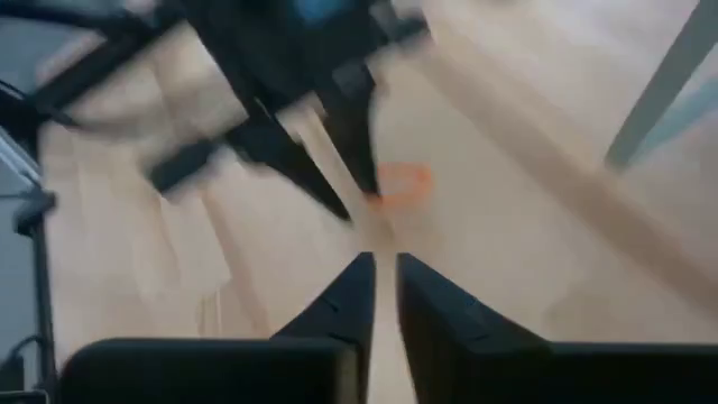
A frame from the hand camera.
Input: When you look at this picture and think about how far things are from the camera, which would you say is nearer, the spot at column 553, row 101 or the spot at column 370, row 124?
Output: The spot at column 370, row 124, I think.
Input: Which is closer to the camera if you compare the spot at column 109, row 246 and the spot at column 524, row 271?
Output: That's the spot at column 524, row 271.
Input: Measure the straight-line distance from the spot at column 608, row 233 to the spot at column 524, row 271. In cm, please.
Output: That's roughly 6.1 centimetres.
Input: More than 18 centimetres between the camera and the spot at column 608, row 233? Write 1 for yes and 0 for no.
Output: 1
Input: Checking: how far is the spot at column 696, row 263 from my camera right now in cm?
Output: Somewhere near 22.3 centimetres.
